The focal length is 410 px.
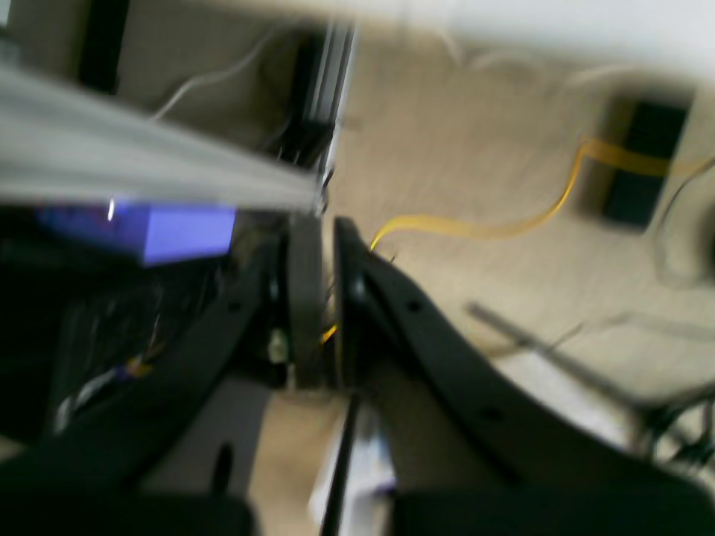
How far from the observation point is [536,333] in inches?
30.58

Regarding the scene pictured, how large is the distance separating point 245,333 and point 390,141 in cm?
72.4

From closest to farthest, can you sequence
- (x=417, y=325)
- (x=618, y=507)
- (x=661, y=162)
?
(x=618, y=507), (x=417, y=325), (x=661, y=162)

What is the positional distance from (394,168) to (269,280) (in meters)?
0.698

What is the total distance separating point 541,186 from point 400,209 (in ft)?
0.802

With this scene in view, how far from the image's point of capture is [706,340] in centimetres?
75.0

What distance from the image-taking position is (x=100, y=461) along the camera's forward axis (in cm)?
4.7

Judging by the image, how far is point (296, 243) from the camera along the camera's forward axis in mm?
96

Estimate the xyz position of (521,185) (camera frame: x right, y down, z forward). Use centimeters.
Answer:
(28.6, -14.5, 74.4)

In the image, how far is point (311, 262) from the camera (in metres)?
0.093

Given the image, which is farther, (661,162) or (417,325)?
(661,162)

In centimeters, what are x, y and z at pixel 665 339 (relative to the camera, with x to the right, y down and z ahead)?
(53.7, 12.6, 75.7)

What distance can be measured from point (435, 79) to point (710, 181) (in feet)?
1.580

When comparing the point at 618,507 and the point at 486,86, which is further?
the point at 486,86

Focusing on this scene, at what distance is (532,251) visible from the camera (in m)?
0.758

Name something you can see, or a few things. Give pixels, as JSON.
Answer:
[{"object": "yellow cable", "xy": [480, 227]}]

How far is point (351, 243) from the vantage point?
99 millimetres

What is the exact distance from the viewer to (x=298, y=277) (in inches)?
3.58
